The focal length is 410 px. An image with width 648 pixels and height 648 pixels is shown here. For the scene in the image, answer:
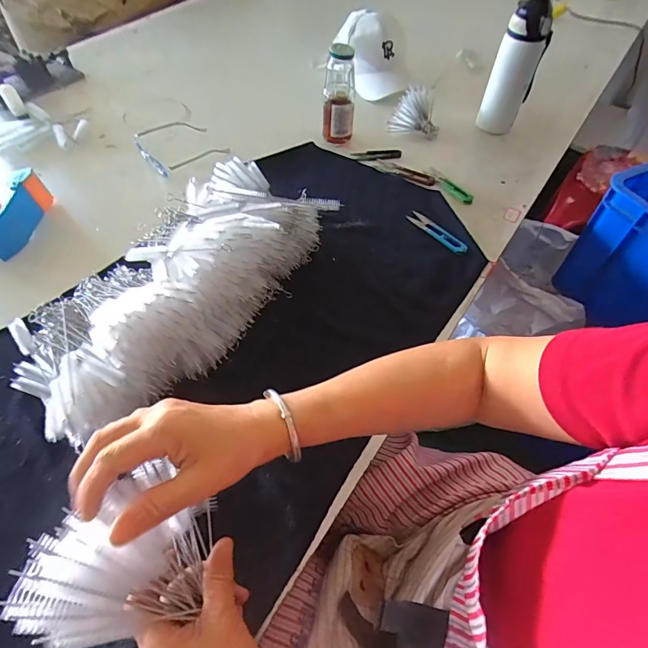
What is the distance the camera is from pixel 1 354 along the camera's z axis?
534 mm

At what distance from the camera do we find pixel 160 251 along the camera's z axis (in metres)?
0.443

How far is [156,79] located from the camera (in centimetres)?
102.5

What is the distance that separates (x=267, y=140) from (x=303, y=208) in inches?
14.07

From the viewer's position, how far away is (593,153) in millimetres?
1122

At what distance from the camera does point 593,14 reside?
4.071ft

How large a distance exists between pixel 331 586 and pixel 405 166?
0.684 metres

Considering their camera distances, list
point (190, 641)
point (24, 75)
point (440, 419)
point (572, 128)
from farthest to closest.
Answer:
point (24, 75), point (572, 128), point (440, 419), point (190, 641)

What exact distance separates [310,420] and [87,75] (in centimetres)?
120.1

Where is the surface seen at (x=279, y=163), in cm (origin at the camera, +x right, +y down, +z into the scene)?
(-8.3, -29.8, 76.3)

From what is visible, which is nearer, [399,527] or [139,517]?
[139,517]

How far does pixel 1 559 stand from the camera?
0.384m

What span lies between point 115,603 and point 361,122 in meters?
0.839

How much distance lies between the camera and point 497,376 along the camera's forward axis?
0.320 meters

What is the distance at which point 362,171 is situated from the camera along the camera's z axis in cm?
78.1

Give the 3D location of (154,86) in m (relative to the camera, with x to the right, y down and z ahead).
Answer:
(-0.421, -0.590, 1.017)

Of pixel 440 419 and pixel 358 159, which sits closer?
pixel 440 419

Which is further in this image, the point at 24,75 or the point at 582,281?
the point at 24,75

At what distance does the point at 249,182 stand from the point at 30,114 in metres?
0.669

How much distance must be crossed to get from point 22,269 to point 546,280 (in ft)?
3.176

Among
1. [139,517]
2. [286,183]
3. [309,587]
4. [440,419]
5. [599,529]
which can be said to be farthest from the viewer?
[286,183]

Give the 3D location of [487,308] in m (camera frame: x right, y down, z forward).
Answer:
(0.331, -0.031, 0.830)

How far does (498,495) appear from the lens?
18.12 inches
